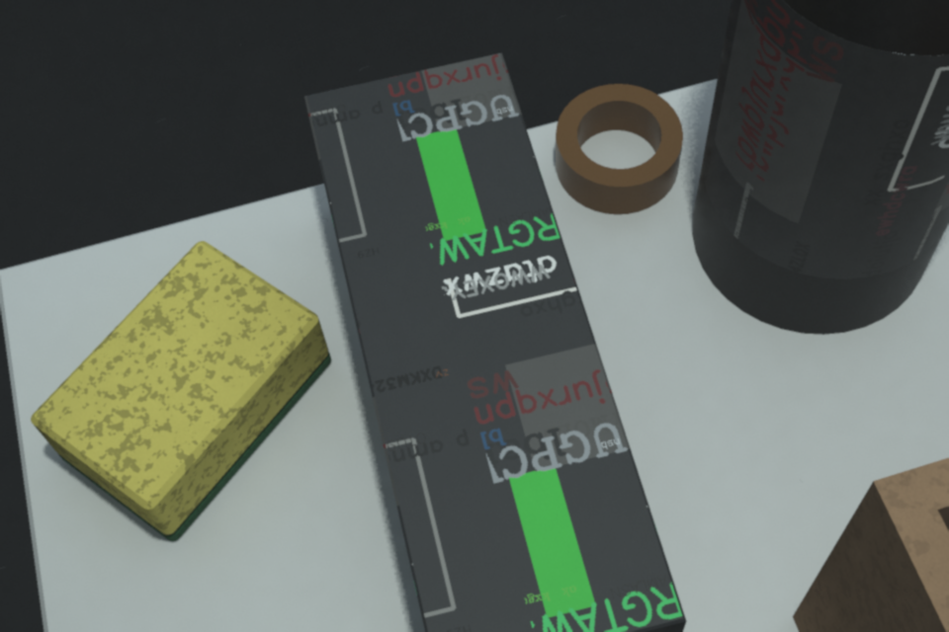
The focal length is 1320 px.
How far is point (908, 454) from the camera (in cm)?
45.3
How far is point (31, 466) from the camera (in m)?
0.466
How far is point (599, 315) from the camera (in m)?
0.484
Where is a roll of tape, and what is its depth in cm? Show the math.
Position in the image: (625, 117)
Edges: (619, 84), (619, 213)
Span in pixels = 213 - 84 = 129 px
True span: about 5.2 cm
Depth = focal length * true span / span in pixels = 1320 * 5.2 / 129 = 53.2 cm
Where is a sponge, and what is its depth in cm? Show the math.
Position in the image: (185, 388)
Edges: (98, 485), (271, 285)
Span in pixels = sqrt((271 - 98)^2 + (485 - 285)^2) = 264 px
True span: about 8.9 cm
Depth = focal length * true span / span in pixels = 1320 * 8.9 / 264 = 44.5 cm
